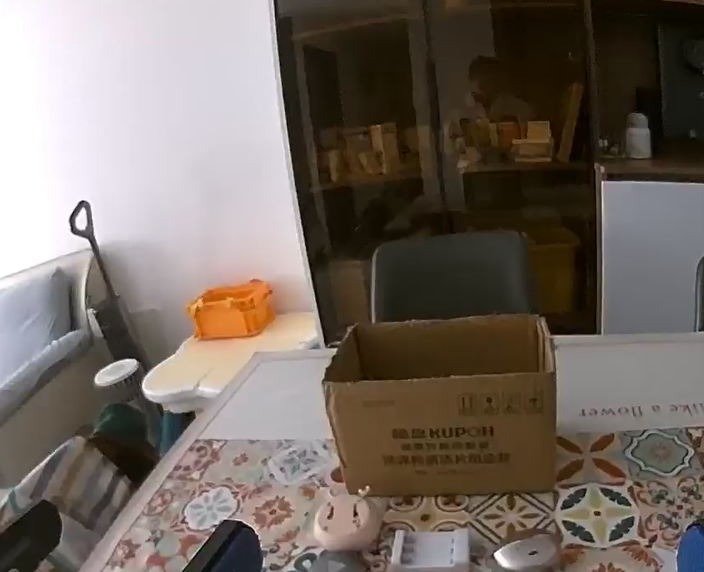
distance camera the point at x=385, y=52
Measure in m. -> 1.34 m
need distance the point at x=407, y=444 to the point at x=489, y=320
Measure in m. -> 0.18 m
Next, the distance between the point at x=236, y=486 and the point at x=677, y=37. Measure in m. -> 1.66 m
At what distance from the camera does the point at x=446, y=193 appear in m? -> 1.44 m
What's the z-distance of the point at x=131, y=394 from the camera in m? -> 1.72 m
Depth comparison between the point at x=236, y=486 and the point at x=407, y=444: which is farther? -> The point at x=236, y=486
